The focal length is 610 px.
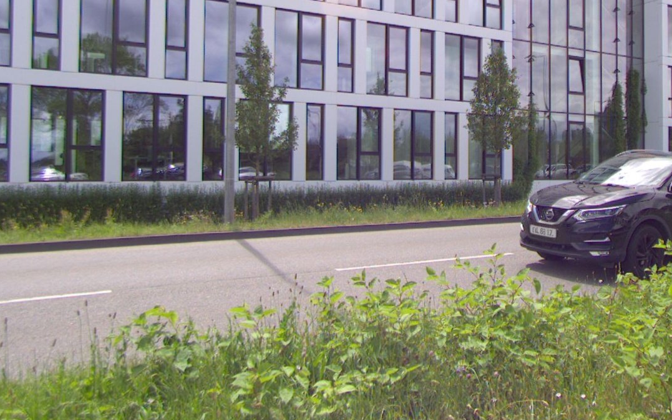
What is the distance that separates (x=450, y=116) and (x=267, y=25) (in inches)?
377

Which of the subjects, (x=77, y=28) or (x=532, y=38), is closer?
(x=77, y=28)

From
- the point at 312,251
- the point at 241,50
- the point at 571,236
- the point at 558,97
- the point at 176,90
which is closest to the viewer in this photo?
the point at 571,236

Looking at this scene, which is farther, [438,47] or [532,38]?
[532,38]

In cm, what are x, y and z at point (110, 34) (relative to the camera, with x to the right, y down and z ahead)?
(-766, -580, 2151)

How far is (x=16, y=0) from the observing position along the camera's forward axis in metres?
20.2

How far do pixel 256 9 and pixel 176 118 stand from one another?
6.17 metres

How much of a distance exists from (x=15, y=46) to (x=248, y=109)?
7959 mm

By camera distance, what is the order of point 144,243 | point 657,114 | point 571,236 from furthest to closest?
point 657,114 → point 144,243 → point 571,236

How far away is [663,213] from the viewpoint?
24.9 ft

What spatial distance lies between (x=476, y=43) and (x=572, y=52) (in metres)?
7.52

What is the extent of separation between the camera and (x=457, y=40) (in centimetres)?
2788

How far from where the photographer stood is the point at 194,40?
22.5 metres

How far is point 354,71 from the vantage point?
25318 millimetres

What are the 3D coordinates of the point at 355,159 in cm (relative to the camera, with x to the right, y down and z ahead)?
(87, -204, 2572)

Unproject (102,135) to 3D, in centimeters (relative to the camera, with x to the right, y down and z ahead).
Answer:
(-780, -244, 2155)

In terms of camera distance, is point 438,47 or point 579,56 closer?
point 438,47

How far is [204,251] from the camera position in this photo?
9127mm

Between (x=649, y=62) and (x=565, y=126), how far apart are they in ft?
24.6

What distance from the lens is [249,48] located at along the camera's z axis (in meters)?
18.9

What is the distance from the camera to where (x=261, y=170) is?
1971 cm

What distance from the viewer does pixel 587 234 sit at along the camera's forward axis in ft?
26.2

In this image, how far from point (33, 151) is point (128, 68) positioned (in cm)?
395
